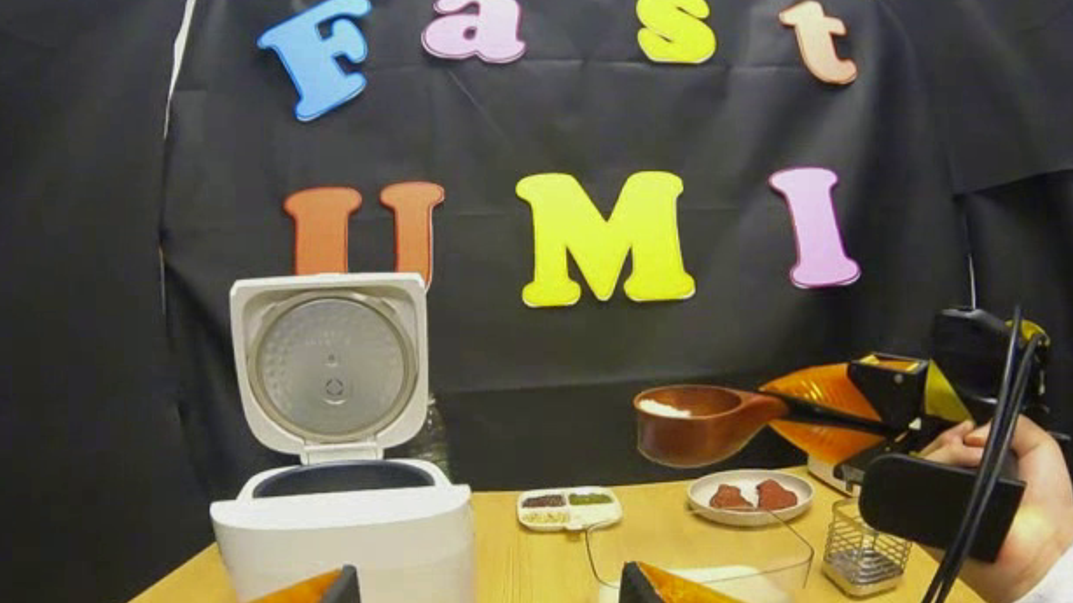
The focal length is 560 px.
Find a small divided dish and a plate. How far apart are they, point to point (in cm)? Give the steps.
Small divided dish: pixel (568, 507), depth ≈ 78.0 cm
Plate: pixel (748, 497), depth ≈ 73.2 cm
Difference in the image plane ≈ 26.4 cm
Depth difference = 78.0 − 73.2 = 4.8 cm
Straight-line distance = √(difference in the image plane² + depth difference²) = √(26.4² + 4.8²) = 26.8 cm
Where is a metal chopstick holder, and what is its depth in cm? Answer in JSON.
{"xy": [865, 553], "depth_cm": 46.0}
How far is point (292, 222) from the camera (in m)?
1.00
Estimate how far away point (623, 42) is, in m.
1.04
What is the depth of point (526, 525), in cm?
73.0
